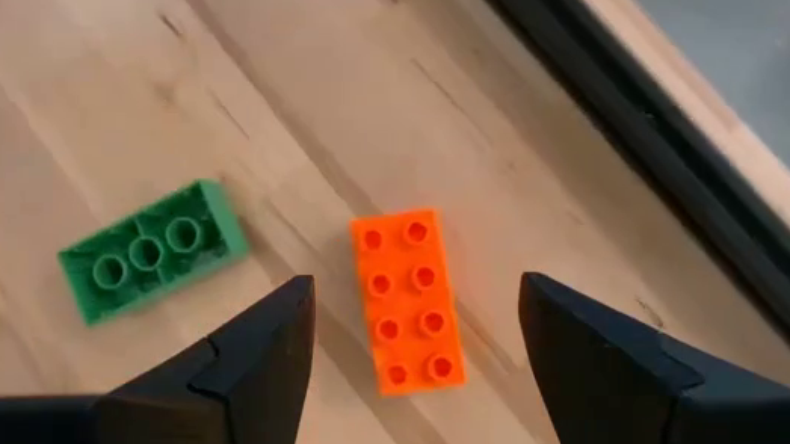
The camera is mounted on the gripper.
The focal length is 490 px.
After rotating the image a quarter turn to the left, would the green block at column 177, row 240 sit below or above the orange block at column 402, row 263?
below
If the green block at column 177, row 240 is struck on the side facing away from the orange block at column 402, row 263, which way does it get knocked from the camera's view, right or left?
right
